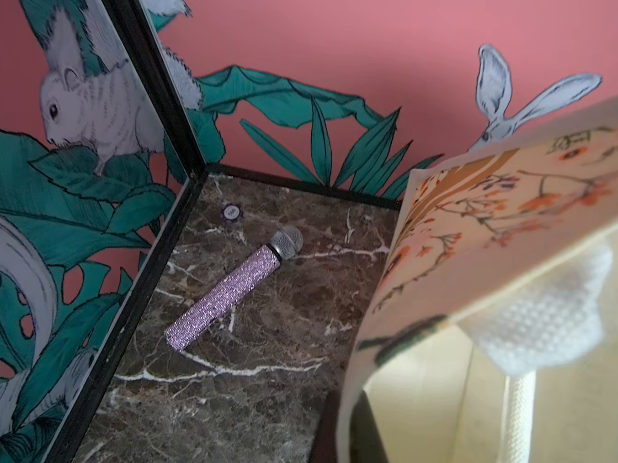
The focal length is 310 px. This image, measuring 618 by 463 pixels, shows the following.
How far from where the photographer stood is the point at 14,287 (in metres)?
0.371

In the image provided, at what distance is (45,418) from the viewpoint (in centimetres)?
44.8

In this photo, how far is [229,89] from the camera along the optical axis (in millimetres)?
509

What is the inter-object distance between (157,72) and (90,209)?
207 millimetres

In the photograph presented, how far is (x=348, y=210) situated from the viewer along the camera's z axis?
587 millimetres

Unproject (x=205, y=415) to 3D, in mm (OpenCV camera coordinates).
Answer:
(-135, 231, 432)

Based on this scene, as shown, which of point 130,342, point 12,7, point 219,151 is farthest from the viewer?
point 219,151

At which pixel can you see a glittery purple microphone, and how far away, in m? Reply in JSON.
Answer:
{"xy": [231, 294], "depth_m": 0.480}

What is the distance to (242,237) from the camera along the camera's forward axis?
561mm

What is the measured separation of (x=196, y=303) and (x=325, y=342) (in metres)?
0.196

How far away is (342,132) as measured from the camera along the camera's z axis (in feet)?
1.709

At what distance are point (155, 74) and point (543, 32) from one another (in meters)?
0.520

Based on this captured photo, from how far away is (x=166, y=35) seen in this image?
462 millimetres

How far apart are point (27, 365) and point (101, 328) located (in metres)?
0.114

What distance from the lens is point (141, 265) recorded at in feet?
1.924

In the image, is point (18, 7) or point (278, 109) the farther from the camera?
point (278, 109)

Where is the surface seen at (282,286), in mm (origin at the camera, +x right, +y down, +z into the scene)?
(-41, 85, 517)

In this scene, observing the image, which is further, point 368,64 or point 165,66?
point 165,66
